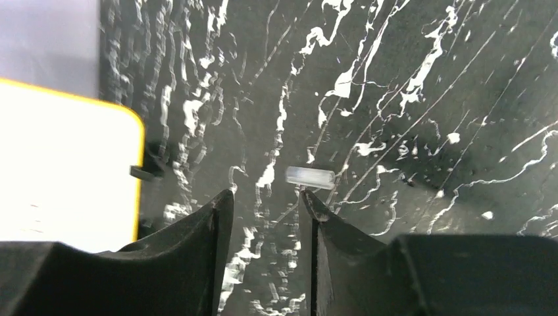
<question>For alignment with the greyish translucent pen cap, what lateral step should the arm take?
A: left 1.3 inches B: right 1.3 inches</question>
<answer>B: right 1.3 inches</answer>
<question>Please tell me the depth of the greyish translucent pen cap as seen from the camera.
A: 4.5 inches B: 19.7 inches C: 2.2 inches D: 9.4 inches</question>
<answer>D: 9.4 inches</answer>
